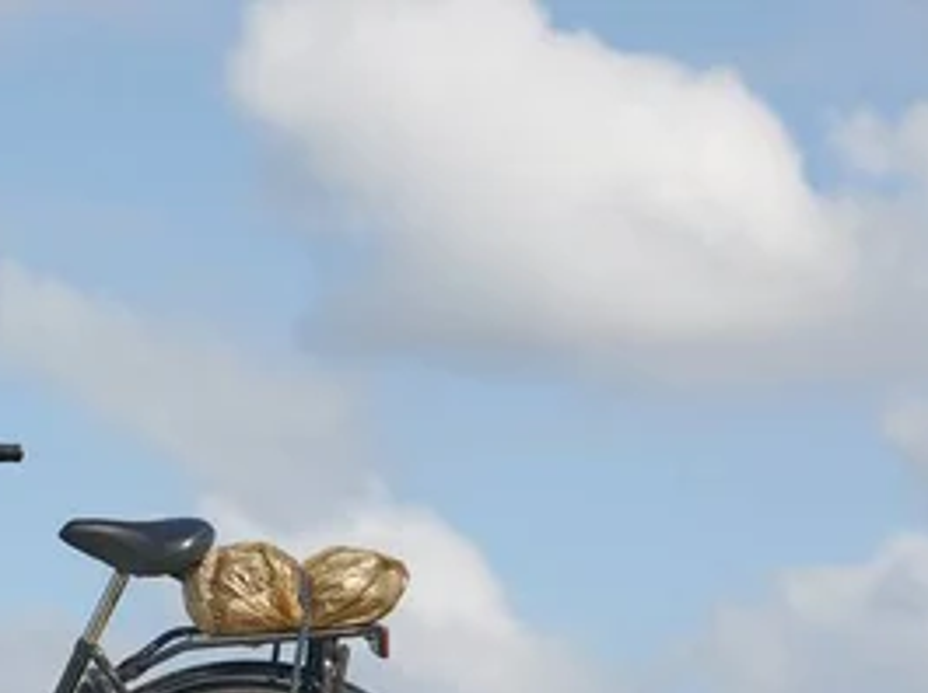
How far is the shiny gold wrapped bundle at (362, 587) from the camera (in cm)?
2023.4
